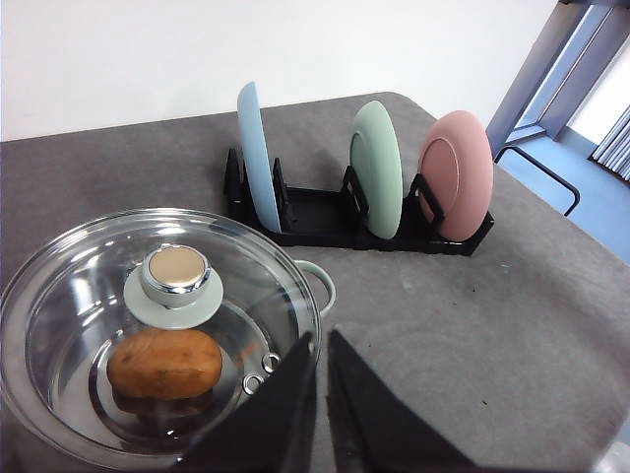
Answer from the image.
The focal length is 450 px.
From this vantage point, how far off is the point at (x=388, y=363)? 55.0 centimetres.
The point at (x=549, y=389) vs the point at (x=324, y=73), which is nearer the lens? The point at (x=549, y=389).
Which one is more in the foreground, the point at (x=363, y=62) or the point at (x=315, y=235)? The point at (x=315, y=235).
